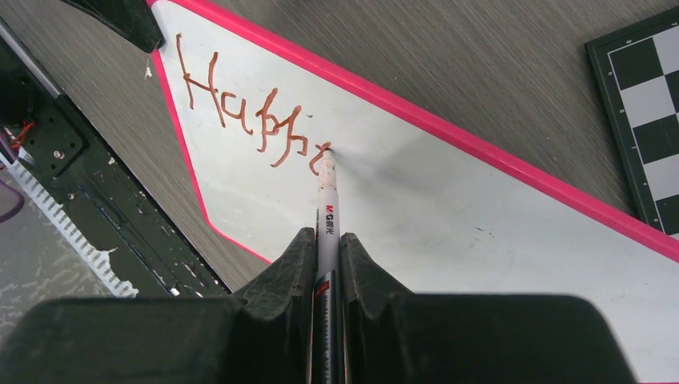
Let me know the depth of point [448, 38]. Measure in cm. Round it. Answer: About 34 centimeters.
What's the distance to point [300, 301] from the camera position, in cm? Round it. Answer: About 8 centimeters.
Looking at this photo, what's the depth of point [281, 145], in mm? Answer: About 198 millimeters.
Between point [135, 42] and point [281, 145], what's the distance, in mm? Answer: About 88 millimeters.
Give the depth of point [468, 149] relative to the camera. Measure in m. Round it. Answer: About 0.14 meters.
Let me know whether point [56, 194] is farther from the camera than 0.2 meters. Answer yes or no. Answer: Yes.
